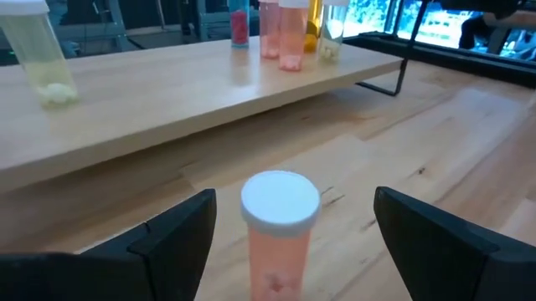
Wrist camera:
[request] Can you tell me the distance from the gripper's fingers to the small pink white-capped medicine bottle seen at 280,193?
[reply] roughly 18 mm
